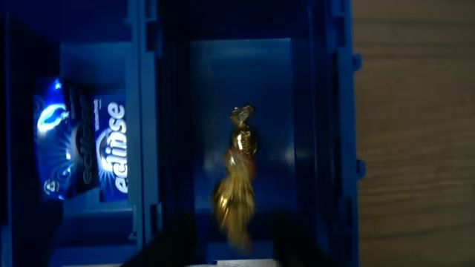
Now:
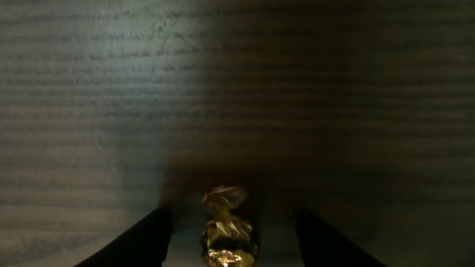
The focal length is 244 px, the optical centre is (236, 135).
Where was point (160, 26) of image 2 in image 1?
out of view
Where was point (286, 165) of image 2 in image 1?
out of view
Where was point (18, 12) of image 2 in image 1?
out of view
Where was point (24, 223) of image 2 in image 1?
out of view
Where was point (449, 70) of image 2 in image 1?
out of view
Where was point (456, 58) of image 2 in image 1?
out of view
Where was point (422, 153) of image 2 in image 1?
out of view
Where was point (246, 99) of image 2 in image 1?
out of view
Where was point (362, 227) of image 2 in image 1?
out of view
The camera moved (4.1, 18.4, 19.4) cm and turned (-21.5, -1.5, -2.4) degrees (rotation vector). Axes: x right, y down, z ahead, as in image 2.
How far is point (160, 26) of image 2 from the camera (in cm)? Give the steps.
Match in image 1: out of view, so can't triangulate
Estimated depth ≈ 7.4 cm
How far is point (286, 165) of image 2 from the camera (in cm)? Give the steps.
Match in image 1: out of view, so can't triangulate
Estimated depth ≈ 8.8 cm
